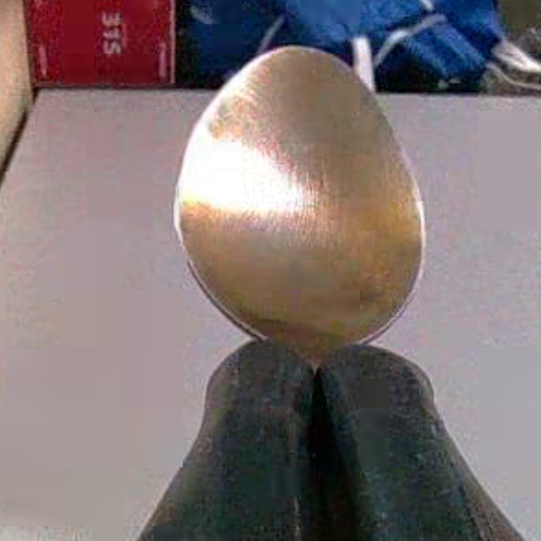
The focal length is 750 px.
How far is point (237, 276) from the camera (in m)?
0.125
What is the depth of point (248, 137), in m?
0.130
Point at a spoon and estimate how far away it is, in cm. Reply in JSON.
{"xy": [300, 226], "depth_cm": 12.7}
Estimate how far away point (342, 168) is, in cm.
13.1
